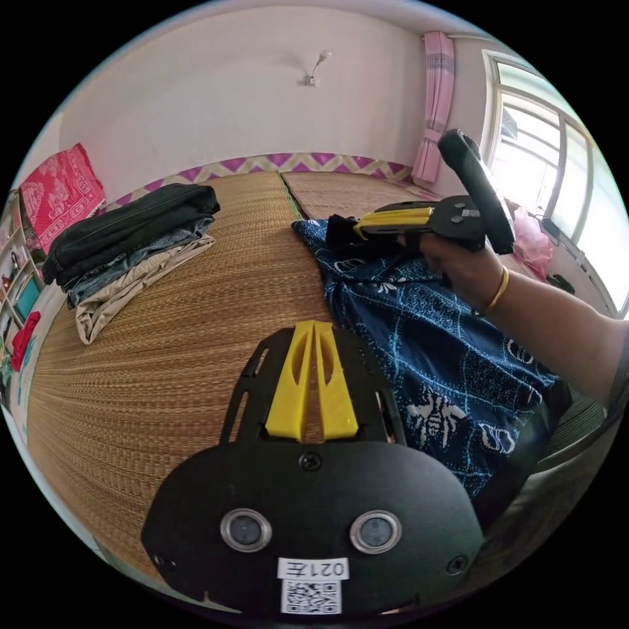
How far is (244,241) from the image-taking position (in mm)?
415

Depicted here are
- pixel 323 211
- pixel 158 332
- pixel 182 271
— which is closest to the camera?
pixel 158 332

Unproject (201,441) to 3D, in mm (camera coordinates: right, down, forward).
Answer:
(-130, 135, 152)

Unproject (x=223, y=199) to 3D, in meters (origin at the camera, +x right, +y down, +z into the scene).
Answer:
(-0.464, -0.583, 0.717)

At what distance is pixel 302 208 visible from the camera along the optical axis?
0.621 m

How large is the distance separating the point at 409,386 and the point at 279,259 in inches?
12.92

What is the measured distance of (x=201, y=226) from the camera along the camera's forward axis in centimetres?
37.4

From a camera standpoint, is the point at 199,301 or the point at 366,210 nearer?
the point at 199,301

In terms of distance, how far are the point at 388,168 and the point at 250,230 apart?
2.026 meters

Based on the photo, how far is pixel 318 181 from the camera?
1068 mm

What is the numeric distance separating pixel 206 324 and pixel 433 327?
0.365 metres

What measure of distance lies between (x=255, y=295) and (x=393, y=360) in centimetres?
23.4

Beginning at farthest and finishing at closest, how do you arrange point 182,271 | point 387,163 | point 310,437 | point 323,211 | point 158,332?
1. point 387,163
2. point 323,211
3. point 182,271
4. point 158,332
5. point 310,437

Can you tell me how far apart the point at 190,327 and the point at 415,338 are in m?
0.352

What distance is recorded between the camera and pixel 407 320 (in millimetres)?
284

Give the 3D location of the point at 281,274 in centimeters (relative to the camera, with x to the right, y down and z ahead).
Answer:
(-7.0, -8.3, 33.4)

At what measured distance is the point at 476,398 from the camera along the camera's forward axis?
20.0 cm

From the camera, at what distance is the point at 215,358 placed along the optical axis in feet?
0.719

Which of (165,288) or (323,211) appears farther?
(323,211)

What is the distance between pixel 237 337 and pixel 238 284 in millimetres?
115

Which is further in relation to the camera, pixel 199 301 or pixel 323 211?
pixel 323 211

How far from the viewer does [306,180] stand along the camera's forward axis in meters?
1.086

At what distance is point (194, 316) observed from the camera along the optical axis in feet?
0.858
